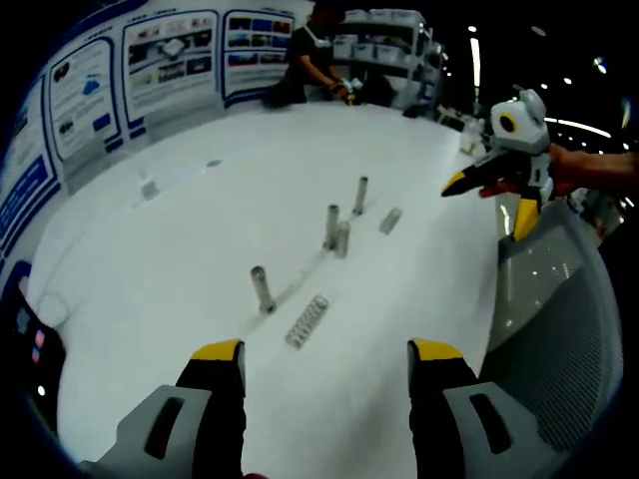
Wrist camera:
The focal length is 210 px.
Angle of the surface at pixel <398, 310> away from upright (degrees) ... 90
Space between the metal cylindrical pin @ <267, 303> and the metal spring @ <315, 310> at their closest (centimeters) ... 2.4
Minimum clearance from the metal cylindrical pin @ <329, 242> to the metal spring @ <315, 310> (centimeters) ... 6.6
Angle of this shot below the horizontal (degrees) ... 44
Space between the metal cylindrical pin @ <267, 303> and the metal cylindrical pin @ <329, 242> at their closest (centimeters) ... 9.3
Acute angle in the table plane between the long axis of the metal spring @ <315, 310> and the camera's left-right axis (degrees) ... 59
